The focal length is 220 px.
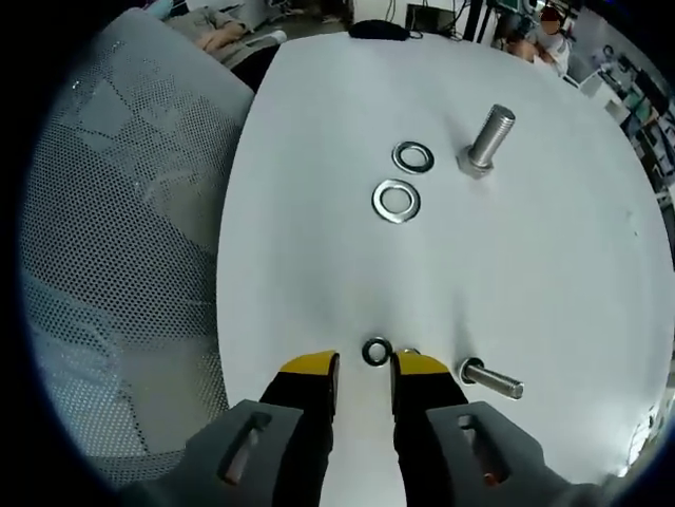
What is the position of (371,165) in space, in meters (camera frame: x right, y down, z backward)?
(0.015, -0.073, -0.175)

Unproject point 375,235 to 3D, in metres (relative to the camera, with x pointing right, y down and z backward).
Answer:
(0.016, -0.013, -0.157)

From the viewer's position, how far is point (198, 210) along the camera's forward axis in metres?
0.180

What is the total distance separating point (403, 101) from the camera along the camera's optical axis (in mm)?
199

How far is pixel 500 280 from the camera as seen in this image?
0.468 feet

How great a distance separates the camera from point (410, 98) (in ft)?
0.657

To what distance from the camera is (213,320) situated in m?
0.170

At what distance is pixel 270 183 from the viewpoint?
0.176 metres

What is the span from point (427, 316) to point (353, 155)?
0.140 m

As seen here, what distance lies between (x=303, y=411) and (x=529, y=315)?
0.571ft

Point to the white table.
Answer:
[548, 254]

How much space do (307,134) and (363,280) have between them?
0.147 m

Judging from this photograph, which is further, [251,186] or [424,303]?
[251,186]

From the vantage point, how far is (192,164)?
17.1cm

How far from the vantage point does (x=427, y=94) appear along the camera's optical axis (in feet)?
0.665

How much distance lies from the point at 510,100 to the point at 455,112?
0.442ft

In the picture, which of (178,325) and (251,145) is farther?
(251,145)

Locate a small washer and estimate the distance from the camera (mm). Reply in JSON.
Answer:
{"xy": [375, 352], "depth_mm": 135}

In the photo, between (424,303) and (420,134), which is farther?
(420,134)
